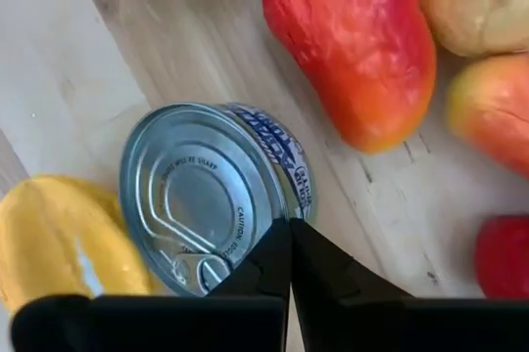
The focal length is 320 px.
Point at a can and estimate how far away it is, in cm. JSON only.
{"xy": [216, 172], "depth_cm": 11.8}
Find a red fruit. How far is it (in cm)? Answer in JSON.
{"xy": [523, 258], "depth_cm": 14.3}
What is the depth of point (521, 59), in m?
0.13
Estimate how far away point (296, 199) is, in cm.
12.0
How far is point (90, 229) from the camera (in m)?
0.14
